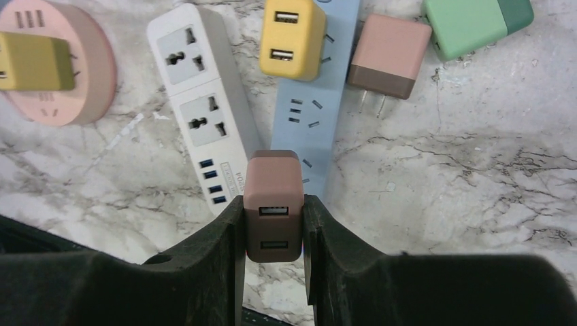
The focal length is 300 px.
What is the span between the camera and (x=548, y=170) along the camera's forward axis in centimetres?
19.4

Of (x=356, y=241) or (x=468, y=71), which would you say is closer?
(x=356, y=241)

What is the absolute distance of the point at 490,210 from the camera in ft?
0.690

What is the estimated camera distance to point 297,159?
14.7 cm

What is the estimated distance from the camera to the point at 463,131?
0.202 meters

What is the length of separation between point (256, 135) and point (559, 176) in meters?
0.213

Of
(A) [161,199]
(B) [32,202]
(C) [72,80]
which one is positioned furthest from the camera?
(B) [32,202]

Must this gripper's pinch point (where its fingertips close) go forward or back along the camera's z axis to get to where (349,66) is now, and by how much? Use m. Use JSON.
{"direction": "forward", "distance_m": 0.041}

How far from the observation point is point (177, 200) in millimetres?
289

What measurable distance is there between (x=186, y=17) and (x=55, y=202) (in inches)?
11.21

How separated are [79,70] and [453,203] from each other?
1.042ft

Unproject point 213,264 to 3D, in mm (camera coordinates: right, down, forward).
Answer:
(-19, 25, 74)

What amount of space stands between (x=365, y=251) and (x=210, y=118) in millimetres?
173

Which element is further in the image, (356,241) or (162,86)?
(162,86)

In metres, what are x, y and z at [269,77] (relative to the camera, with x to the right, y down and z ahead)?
(-0.017, -0.068, 0.230)

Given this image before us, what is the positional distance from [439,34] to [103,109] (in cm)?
28.6

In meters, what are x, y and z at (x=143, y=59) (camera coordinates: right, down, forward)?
(-0.129, -0.093, 0.258)

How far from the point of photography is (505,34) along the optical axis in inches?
6.36

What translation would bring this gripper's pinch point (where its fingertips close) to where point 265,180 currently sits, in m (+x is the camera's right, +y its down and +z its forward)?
(-0.004, -0.011, -0.020)

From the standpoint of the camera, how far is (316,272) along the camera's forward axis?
8.5cm

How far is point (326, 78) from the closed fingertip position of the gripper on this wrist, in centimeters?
9.1

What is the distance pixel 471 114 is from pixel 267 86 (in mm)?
147

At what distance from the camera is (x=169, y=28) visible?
21.0cm

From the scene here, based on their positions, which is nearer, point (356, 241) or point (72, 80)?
point (356, 241)

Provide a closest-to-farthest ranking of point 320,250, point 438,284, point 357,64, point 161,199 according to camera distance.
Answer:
point 438,284
point 320,250
point 357,64
point 161,199

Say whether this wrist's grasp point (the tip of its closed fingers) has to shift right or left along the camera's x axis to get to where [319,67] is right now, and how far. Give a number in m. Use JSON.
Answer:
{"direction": "right", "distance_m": 0.025}

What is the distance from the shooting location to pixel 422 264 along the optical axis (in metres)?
0.034
